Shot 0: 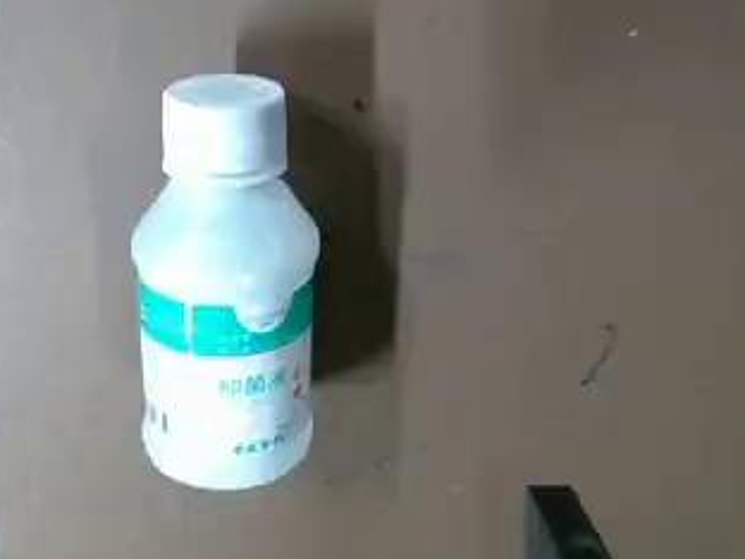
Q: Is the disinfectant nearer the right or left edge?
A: left
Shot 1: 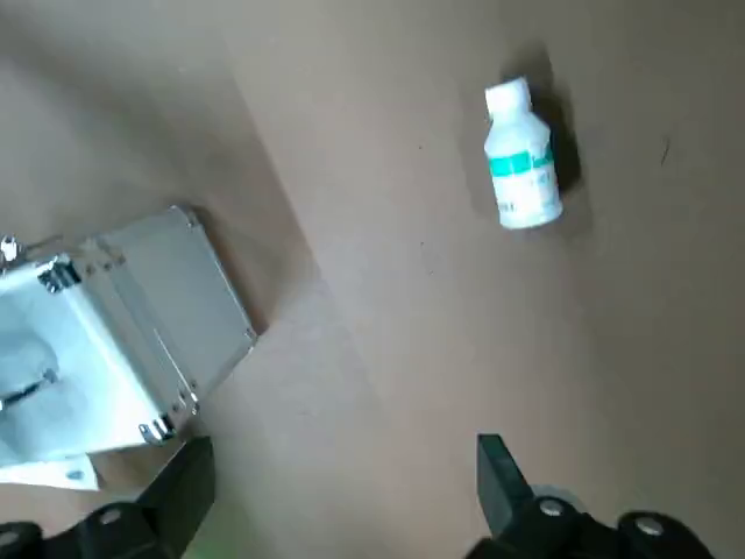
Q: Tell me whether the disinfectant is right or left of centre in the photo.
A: right
